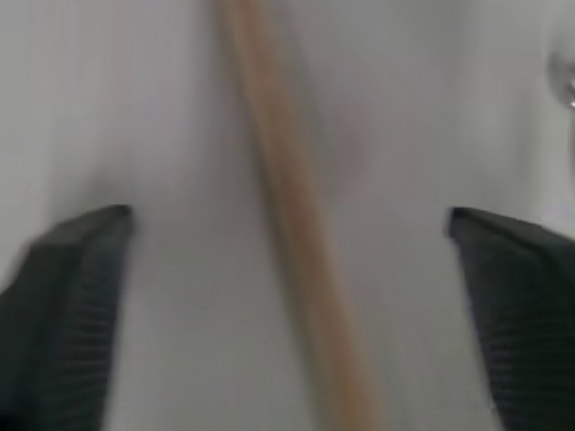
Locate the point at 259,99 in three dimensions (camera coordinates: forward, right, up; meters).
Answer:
(0.114, -0.005, 0.021)

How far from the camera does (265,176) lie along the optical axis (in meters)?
0.11

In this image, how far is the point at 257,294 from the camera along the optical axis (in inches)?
4.41

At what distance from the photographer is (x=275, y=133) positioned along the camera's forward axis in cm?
11.5

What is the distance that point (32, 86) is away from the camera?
103 millimetres

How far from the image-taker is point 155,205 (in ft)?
0.35

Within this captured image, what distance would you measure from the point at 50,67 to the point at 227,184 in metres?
0.04

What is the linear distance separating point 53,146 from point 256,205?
0.120ft

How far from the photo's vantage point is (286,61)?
0.12 metres

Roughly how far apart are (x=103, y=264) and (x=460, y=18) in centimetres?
8.7

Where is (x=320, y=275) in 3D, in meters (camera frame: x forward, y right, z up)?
(0.115, 0.006, -0.011)

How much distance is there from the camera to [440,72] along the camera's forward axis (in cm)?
12.6

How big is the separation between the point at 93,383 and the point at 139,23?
2.47 inches

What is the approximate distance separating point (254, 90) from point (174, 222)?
0.092 ft

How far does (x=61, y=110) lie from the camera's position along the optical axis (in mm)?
104

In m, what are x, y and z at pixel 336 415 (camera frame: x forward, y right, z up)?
(0.113, 0.008, -0.035)

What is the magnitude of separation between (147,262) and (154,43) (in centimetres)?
3.8

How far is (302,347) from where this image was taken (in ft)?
0.37
